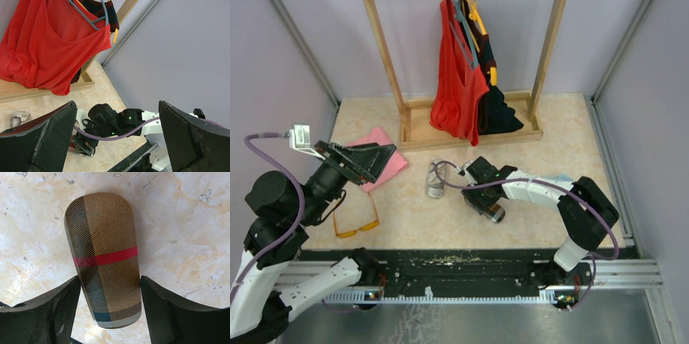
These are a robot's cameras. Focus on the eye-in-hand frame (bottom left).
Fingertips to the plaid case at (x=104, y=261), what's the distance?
3.1 centimeters.
